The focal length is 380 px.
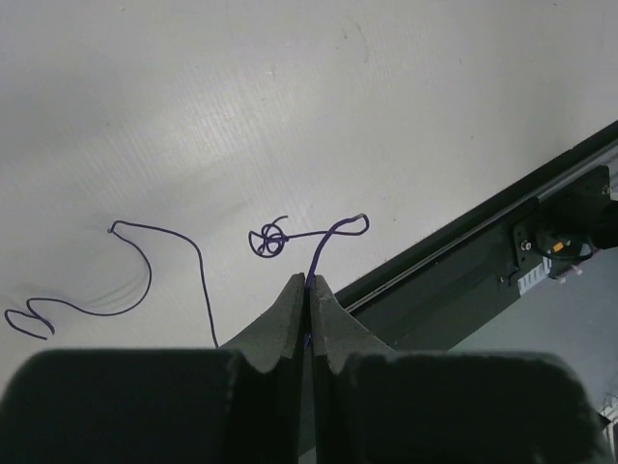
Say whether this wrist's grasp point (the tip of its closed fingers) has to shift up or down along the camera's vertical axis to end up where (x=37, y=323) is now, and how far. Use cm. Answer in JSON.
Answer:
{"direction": "down", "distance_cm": 5.1}

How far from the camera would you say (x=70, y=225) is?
29.1cm

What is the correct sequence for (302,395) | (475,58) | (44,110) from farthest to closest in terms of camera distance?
(475,58) → (44,110) → (302,395)

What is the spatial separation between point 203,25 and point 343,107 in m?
0.14

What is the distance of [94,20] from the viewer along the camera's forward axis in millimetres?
266

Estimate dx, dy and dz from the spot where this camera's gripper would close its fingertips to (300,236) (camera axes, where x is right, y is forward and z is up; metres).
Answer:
(-0.009, 0.226, 0.019)

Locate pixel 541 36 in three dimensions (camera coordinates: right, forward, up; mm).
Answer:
(270, 440, 237)

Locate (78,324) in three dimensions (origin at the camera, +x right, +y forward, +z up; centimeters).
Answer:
(-19.3, 31.2, -7.1)

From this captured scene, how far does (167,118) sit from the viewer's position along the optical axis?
0.986 feet

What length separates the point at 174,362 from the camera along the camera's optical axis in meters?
0.03

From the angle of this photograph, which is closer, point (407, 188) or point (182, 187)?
point (182, 187)

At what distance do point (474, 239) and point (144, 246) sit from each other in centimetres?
37.9

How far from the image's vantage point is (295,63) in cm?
33.2

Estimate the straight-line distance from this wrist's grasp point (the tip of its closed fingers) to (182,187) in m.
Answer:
0.21

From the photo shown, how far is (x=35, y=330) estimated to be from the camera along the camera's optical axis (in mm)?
299

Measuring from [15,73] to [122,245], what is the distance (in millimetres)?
137

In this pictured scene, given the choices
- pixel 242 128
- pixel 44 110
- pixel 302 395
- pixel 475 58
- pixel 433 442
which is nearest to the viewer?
pixel 433 442

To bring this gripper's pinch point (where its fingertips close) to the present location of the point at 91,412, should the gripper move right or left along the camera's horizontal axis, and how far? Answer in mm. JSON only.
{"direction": "left", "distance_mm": 16}

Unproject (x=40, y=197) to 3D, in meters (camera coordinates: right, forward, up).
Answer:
(-0.202, 0.279, 0.030)

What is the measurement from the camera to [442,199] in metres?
0.44

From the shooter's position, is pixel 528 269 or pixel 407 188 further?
pixel 528 269

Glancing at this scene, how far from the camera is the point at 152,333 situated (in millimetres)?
339

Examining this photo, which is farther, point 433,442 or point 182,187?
point 182,187

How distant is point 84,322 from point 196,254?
0.11 meters

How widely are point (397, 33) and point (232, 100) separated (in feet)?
0.58

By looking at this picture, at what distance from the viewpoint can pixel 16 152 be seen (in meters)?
0.27

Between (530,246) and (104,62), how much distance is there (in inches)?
20.84
